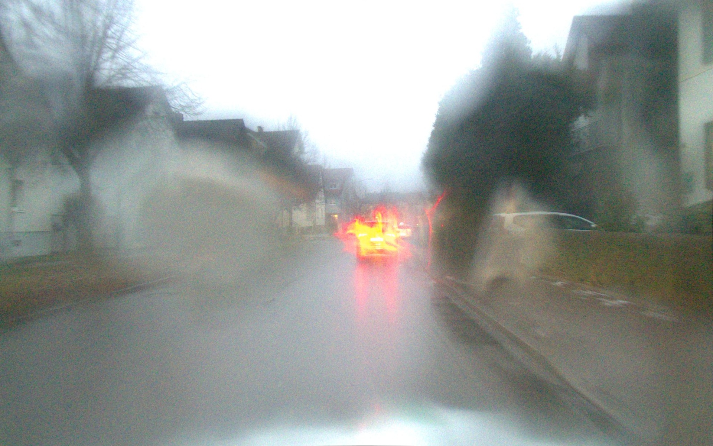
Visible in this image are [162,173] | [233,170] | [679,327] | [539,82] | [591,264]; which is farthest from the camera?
[162,173]

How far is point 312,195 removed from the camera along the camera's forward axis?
62202 millimetres

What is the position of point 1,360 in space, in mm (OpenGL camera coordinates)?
(-4050, -1509, -6731)

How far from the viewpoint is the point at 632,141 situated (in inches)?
700

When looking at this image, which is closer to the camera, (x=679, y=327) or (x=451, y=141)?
(x=679, y=327)

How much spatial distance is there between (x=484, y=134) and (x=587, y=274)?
10.3 m

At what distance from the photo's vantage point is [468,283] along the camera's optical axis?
14311 millimetres

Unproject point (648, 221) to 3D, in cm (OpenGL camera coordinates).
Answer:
(650, -5, -1364)

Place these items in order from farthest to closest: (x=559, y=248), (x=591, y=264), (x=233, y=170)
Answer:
1. (x=233, y=170)
2. (x=559, y=248)
3. (x=591, y=264)

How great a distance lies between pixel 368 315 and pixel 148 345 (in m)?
3.61

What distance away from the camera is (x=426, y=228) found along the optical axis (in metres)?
68.0

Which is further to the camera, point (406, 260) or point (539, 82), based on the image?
point (406, 260)

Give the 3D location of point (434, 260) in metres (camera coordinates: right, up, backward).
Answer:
(2.64, -1.45, -22.07)

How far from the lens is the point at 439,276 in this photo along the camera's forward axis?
16304 millimetres

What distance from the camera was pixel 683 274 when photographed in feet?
28.5

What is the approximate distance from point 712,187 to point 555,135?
7.13 m

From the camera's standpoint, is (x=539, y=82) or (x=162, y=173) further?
(x=162, y=173)

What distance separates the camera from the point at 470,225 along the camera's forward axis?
27891mm

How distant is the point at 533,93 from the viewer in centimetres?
2109

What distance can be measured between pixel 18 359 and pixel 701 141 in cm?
1523

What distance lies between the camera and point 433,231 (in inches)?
2672

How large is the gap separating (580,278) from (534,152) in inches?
375

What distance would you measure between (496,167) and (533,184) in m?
1.48
